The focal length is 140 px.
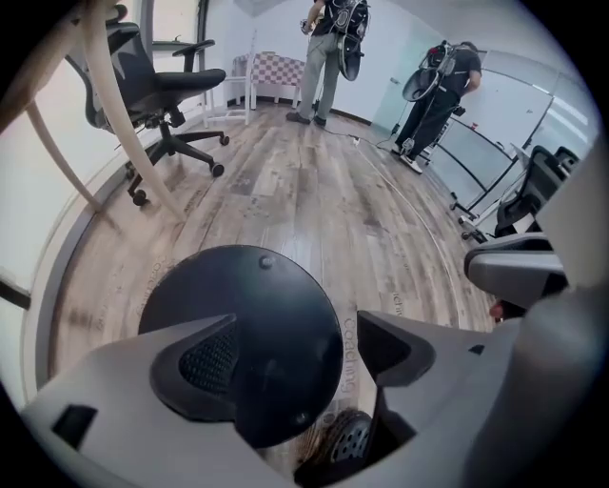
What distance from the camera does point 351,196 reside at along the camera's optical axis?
26.20 inches

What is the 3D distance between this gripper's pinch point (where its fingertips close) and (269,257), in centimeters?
5.5

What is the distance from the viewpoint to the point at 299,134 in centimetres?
102.5

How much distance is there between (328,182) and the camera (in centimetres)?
69.1

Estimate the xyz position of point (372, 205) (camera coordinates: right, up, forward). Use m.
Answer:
(0.360, 0.206, 0.664)

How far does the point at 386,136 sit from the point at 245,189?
2505 mm

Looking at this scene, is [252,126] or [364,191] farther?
[252,126]

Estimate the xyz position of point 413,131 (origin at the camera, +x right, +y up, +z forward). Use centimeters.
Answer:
(110.3, 113.2, 96.5)

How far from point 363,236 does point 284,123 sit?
1400 millimetres

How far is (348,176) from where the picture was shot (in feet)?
2.529

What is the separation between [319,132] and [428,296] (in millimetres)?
1535

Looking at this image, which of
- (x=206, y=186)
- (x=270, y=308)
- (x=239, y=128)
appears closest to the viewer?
(x=270, y=308)

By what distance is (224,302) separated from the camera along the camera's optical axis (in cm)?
10.3

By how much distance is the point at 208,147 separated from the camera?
724 millimetres

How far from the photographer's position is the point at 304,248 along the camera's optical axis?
46.3 cm

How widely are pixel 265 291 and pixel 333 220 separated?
0.493 m

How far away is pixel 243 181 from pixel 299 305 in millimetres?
641

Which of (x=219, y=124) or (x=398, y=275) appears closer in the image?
(x=398, y=275)

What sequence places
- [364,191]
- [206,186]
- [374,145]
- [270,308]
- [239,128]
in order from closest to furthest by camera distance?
1. [270,308]
2. [206,186]
3. [364,191]
4. [239,128]
5. [374,145]

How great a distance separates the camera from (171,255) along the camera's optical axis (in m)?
0.360

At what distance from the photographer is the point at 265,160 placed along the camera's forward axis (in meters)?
0.708

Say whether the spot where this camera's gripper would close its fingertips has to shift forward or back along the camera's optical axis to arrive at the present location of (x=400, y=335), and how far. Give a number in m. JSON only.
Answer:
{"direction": "back", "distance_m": 0.056}

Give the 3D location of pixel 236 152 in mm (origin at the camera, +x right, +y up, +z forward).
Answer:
(-382, 561, 723)

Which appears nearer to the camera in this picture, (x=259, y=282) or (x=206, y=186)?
(x=259, y=282)

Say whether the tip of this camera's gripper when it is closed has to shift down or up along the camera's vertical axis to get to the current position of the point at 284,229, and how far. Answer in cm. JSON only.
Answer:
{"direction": "up", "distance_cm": 11.2}

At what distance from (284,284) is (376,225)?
0.606 metres

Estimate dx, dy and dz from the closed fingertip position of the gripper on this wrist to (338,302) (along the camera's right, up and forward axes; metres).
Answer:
(0.099, -0.108, 0.280)
